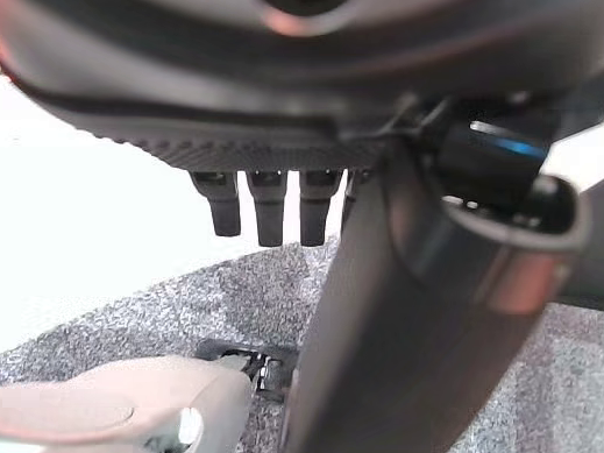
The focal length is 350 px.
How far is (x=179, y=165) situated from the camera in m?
0.08

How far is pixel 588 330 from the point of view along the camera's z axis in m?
0.52

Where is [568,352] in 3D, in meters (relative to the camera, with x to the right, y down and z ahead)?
(0.387, 0.183, 0.502)

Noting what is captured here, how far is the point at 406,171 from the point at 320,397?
41 millimetres

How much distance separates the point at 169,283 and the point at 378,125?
0.45 meters

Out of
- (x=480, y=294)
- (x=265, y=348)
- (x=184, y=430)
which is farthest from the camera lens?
(x=265, y=348)

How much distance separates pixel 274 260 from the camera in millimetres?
481

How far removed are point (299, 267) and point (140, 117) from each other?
432 millimetres

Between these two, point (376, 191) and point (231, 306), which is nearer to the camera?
point (376, 191)

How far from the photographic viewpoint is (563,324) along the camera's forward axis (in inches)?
20.26

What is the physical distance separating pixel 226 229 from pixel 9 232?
0.44 meters

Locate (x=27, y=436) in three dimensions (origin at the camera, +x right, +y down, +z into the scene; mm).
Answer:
(-100, 76, 121)

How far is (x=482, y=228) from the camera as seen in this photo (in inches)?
1.67

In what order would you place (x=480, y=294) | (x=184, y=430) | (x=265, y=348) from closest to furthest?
(x=480, y=294) → (x=184, y=430) → (x=265, y=348)

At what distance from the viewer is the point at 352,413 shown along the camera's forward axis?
5.8 cm

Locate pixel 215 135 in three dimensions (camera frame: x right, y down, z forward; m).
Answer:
(-0.015, -0.016, 0.063)

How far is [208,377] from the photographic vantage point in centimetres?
24.1

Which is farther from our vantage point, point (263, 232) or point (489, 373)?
point (263, 232)

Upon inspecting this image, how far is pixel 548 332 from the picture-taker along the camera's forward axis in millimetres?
508

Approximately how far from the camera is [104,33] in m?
0.05

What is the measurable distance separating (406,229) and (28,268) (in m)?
0.54

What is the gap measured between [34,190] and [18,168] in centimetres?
4.0
